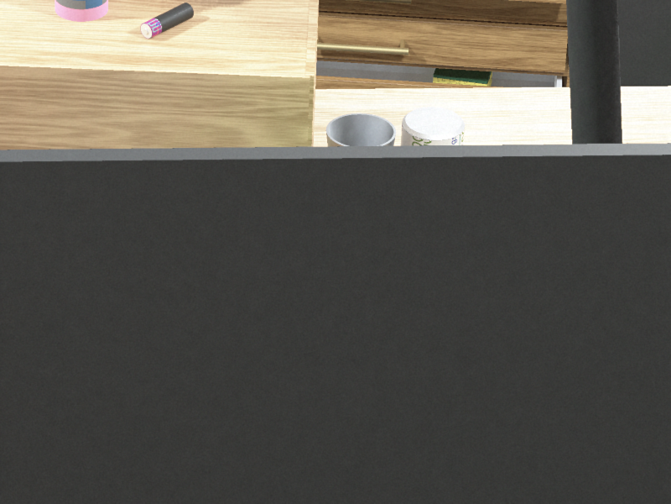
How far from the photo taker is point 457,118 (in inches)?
143.93

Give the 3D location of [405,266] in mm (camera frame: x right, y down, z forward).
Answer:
(62, 13, 2778)

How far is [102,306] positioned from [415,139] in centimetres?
92.0

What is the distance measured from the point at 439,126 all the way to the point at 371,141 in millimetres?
93

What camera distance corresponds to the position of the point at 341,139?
367.9 centimetres

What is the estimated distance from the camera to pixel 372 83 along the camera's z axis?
15.867 feet

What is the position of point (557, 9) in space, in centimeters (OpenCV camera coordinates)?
(34.1, -37.2, 479.4)

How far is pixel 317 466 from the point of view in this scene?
289.0 cm

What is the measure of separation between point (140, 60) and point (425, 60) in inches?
63.02

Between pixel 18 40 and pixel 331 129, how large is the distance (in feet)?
1.569

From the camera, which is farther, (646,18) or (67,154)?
(646,18)

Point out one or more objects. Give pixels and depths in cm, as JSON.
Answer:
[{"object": "battery", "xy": [167, 20], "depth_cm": 334.2}]

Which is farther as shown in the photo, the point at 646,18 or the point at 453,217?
the point at 646,18

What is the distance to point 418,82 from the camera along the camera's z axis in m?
4.840

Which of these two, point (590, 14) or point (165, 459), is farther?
point (590, 14)

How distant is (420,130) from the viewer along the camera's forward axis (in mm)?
3628

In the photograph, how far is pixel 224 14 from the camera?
3389 millimetres

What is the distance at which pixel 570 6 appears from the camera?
314.7cm
